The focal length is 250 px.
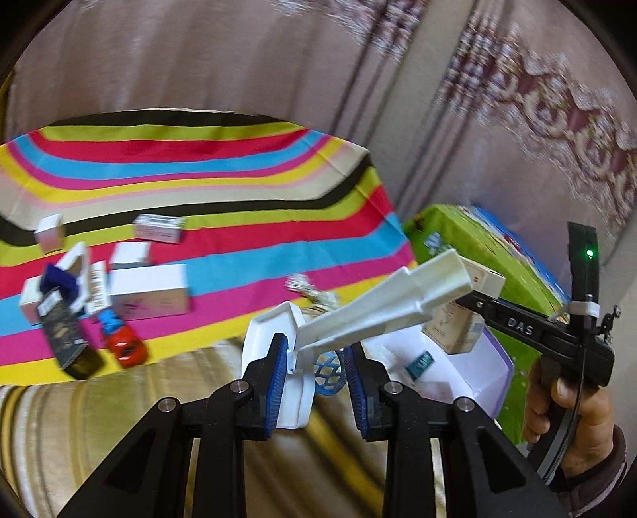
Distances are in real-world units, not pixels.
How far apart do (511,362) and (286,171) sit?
681 millimetres

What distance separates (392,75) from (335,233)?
61.6 centimetres

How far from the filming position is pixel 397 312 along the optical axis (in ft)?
0.232

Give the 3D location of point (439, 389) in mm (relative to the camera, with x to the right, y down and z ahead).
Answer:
(237, 218, 383)

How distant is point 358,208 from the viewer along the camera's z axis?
0.520 meters

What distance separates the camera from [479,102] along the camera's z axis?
0.651 meters

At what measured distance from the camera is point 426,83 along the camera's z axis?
69.6cm

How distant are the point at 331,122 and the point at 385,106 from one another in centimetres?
21.8

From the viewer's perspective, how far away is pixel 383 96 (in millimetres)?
631

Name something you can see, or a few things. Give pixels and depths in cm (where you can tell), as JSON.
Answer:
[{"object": "carton", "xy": [450, 327]}, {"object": "purple-rimmed box", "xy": [486, 359], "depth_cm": 37.9}, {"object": "red toy car", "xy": [126, 343], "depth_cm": 15.4}, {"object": "beige striped cushion", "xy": [120, 418]}, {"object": "dark box", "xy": [66, 335]}, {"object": "striped cloth", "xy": [223, 191], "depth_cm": 45.6}]

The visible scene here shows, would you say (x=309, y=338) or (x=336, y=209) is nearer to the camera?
(x=309, y=338)

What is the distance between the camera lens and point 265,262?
13.15 inches

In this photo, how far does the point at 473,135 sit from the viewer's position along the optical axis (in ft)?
2.409

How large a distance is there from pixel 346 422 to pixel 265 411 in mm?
88

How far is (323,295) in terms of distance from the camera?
11.73 inches

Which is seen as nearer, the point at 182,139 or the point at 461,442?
the point at 461,442

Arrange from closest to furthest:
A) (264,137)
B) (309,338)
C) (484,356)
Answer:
1. (309,338)
2. (484,356)
3. (264,137)

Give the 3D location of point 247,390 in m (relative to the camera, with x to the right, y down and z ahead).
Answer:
(-0.022, 0.039, 0.073)
